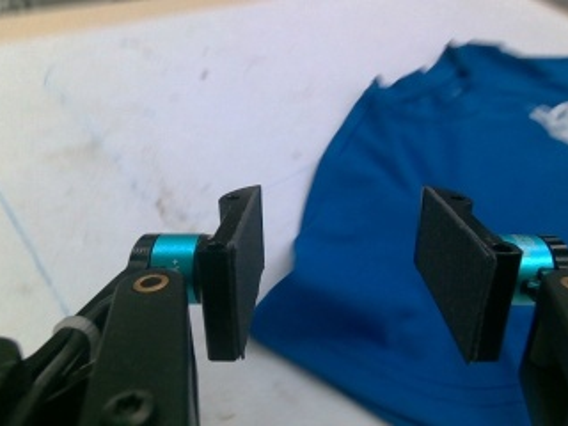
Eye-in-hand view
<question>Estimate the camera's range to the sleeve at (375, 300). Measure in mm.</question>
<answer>170 mm</answer>
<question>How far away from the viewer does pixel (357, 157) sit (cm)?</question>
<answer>24.4 cm</answer>
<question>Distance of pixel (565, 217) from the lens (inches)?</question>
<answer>9.3 in</answer>
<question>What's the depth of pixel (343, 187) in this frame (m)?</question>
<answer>0.224 m</answer>
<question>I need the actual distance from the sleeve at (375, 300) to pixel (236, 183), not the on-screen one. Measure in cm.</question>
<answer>10.0 cm</answer>
